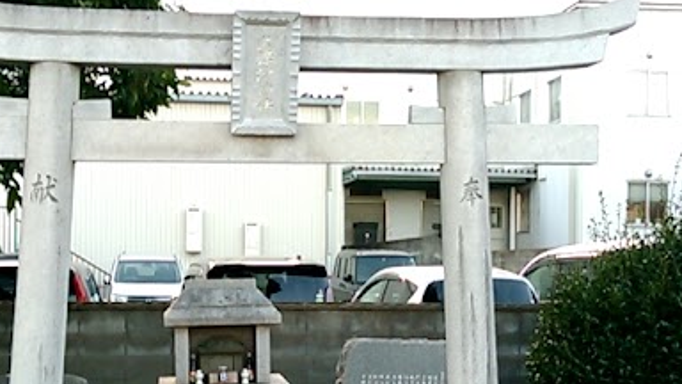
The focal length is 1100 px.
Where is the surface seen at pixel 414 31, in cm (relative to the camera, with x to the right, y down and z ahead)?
(38, -83, 574)

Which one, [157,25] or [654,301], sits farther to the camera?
[654,301]

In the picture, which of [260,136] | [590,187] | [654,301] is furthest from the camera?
[590,187]

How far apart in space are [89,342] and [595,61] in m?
5.94

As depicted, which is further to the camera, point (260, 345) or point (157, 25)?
point (260, 345)

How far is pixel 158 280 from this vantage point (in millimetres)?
22047

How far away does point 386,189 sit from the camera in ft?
103

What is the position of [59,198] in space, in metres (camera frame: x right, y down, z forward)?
(-1.42, 0.03, 5.49)

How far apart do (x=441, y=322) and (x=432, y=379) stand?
154cm

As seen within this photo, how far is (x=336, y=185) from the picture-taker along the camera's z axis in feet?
95.7

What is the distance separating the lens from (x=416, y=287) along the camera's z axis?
1262cm

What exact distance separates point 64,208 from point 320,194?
23538mm

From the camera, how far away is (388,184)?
1193 inches

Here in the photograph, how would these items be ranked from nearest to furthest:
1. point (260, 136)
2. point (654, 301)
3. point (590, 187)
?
point (260, 136) < point (654, 301) < point (590, 187)

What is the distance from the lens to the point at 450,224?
5.75m

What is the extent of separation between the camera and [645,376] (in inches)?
306

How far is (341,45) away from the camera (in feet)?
18.9

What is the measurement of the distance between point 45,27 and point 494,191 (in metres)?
27.4

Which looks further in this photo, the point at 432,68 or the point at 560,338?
the point at 560,338

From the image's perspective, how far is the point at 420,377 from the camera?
352 inches

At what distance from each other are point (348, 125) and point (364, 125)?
133 mm

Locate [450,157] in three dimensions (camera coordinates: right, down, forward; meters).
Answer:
(0.57, -0.18, 5.72)

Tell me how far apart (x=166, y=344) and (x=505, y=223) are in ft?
75.7
